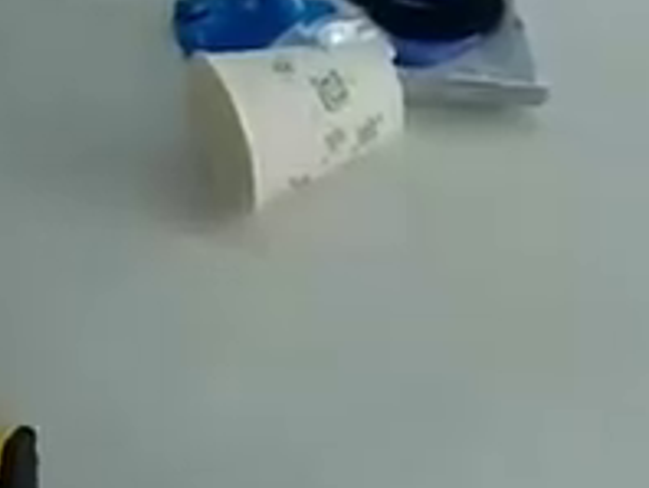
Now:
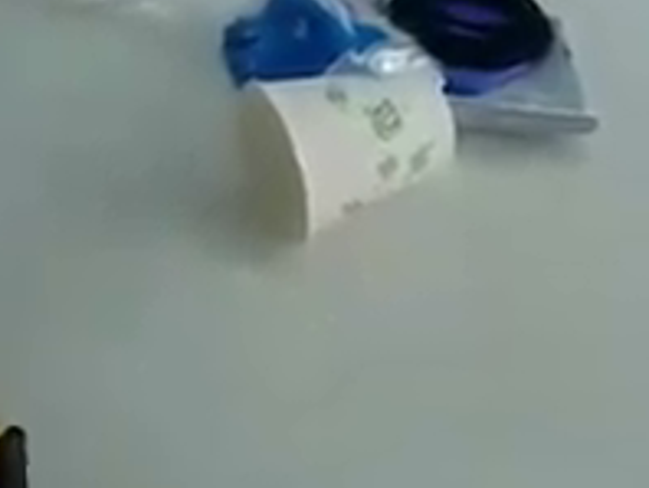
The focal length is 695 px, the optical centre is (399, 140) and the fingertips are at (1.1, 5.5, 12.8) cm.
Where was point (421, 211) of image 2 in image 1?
[373, 183]
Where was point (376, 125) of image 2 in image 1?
[323, 97]
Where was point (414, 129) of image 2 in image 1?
[362, 101]
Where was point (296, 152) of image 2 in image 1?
[242, 124]
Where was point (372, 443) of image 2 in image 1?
[326, 419]
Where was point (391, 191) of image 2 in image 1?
[339, 164]
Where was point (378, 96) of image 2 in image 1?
[325, 68]
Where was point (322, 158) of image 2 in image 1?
[269, 131]
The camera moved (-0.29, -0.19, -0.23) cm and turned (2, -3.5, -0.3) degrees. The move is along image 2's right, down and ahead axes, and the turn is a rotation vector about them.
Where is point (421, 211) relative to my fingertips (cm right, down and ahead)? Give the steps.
Same point in image 1: (373, 183)
Lens distortion: small
With the camera's turn undone = (373, 183) rotated by (-2, 3.5, 0.3) degrees = (415, 207)
Parallax in x = 415 - 421 = -6 px, too small to triangulate
Depth ≈ 32.7 cm
Right of the camera = (x - centre x) * depth / focal length = (421 - 399) * 32.7 / 695 = 1.0 cm
Down from the camera = (y - centre y) * depth / focal length = (211 - 140) * 32.7 / 695 = 3.3 cm
Offset = (right, down, depth) - fingertips = (1.0, 3.3, 32.7) - (1.1, 5.5, 12.8) = (-0.1, -2.2, 19.9) cm
Is that point where the fingertips would close? no
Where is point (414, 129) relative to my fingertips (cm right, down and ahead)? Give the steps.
Same point in image 1: (362, 101)
Lens distortion: small
With the camera's turn undone = (362, 101) rotated by (-2, 3.5, 0.3) degrees = (405, 125)
Parallax in x = 405 - 414 = -9 px, too small to triangulate
Depth ≈ 31.3 cm
Right of the camera = (x - centre x) * depth / focal length = (414 - 399) * 31.3 / 695 = 0.7 cm
Down from the camera = (y - centre y) * depth / focal length = (129 - 140) * 31.3 / 695 = -0.5 cm
Offset = (right, down, depth) - fingertips = (0.7, -0.5, 31.3) - (1.1, 5.5, 12.8) = (-0.4, -6.0, 18.5) cm
Is that point where the fingertips would close? no
